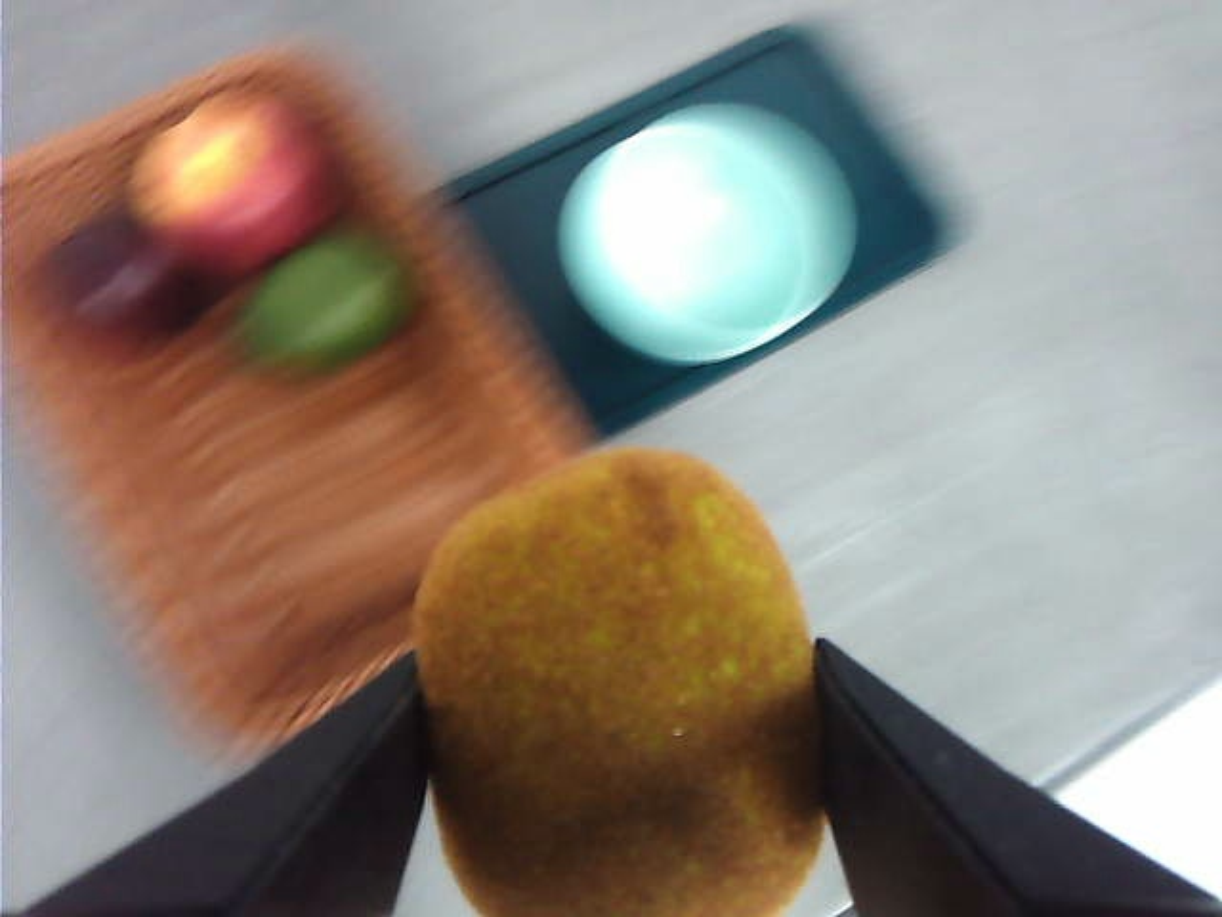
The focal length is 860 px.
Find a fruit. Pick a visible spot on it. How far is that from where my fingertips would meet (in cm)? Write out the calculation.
Where the fingertips would meet: pixel (632, 668), depth ~ 12.3 cm
Fruit: pixel (615, 694), depth ~ 9.9 cm
Forward = object depth - fingertip depth = 9.9 - 12.3 = -2.4 cm
Right of the fingertips ~ -0.2 cm
Down from the fingertips ~ -0.3 cm
Total distance = sqrt(forward**2 + right**2 + down**2) = sqrt((-2.4)**2 + (-0.2)**2 + (-0.3)**2) = 2.4 cm
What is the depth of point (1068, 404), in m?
0.468
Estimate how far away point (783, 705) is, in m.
0.105
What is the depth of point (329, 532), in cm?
41.9
